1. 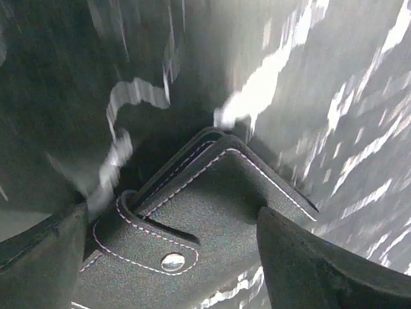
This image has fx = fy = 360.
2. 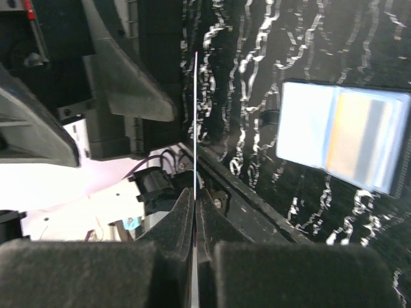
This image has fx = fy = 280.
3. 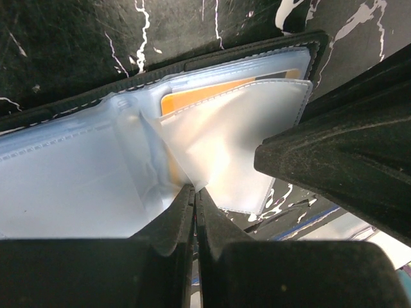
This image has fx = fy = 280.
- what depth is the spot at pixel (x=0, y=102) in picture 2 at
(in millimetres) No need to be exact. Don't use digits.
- one hundred fifty-eight millimetres
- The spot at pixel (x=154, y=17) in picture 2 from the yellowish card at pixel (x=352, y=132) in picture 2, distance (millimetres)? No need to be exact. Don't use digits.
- four hundred two millimetres
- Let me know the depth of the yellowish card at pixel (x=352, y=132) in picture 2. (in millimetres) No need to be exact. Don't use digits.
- two hundred eighty-seven millimetres
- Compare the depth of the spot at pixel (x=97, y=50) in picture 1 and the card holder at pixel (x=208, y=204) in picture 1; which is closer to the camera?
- the spot at pixel (x=97, y=50) in picture 1
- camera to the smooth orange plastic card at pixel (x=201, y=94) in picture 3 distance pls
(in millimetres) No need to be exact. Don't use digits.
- ninety-eight millimetres
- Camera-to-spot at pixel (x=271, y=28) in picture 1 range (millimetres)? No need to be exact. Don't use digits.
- one hundred seventeen millimetres
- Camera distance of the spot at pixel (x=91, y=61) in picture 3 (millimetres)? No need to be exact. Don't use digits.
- seventy-nine millimetres
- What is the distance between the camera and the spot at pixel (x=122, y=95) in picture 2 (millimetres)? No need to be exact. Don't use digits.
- two hundred nineteen millimetres
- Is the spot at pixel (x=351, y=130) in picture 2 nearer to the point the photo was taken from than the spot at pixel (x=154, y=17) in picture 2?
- yes
